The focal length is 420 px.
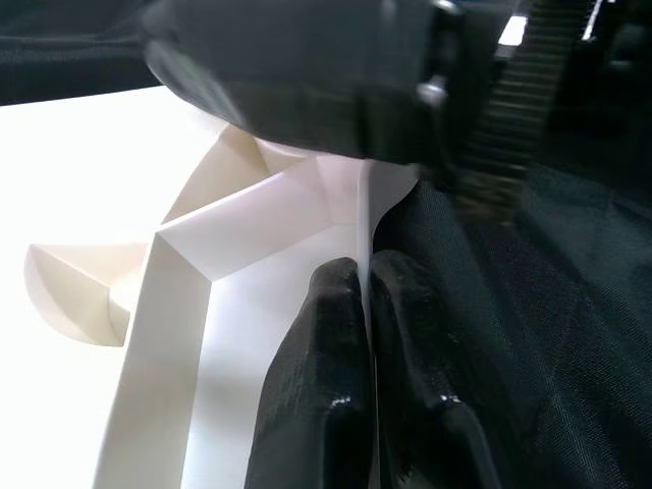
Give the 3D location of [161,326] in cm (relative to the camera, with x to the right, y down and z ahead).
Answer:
(-4.6, 2.3, 11.2)

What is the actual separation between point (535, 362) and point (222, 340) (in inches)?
3.65

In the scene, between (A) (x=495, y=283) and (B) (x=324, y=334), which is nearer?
(B) (x=324, y=334)

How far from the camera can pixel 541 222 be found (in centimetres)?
14.1

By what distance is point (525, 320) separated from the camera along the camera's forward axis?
125 mm

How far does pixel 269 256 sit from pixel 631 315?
0.370ft

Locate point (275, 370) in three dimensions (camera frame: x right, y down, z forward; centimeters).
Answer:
(-0.9, 2.1, 6.7)

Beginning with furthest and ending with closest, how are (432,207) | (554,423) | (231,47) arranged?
(432,207) → (554,423) → (231,47)

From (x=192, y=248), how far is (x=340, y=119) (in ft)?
0.29

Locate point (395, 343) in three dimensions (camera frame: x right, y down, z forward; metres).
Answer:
(0.010, 0.016, 0.065)

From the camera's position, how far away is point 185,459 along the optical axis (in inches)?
4.22

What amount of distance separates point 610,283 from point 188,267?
0.441 feet

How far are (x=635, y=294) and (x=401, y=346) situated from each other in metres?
0.10

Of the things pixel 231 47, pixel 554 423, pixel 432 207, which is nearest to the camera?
pixel 231 47

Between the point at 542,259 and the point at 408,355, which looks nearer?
the point at 408,355

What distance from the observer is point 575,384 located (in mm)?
114

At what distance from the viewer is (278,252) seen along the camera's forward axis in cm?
14.2

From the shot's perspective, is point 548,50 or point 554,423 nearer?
point 548,50

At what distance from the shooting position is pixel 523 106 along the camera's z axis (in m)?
0.06

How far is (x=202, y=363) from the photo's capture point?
0.12 metres

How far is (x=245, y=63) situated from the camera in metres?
0.06

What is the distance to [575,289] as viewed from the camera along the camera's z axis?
130mm
